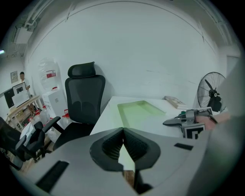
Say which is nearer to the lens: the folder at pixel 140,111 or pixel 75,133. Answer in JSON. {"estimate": "folder at pixel 140,111"}
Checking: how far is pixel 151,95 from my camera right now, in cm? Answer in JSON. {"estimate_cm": 69.0}
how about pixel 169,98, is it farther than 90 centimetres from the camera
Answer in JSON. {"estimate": false}
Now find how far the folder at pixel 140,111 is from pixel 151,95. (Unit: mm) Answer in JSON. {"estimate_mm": 393}
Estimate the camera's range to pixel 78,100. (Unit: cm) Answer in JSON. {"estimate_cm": 58.4}
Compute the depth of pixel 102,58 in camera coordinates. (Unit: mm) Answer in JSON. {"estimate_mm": 544}
